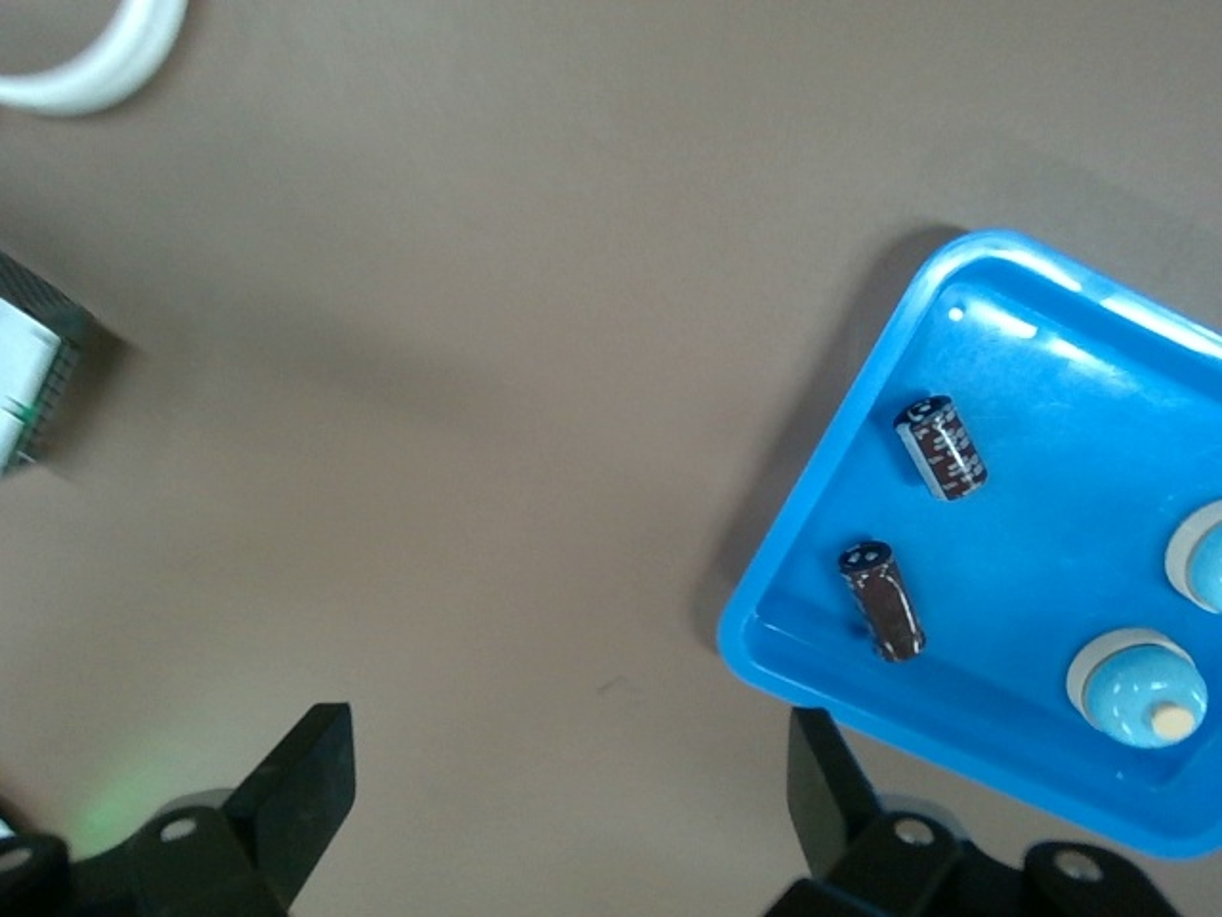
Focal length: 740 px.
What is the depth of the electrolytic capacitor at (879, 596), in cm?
40.0
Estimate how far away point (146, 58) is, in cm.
34.7
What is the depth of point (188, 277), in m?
0.39
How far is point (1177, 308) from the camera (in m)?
0.37
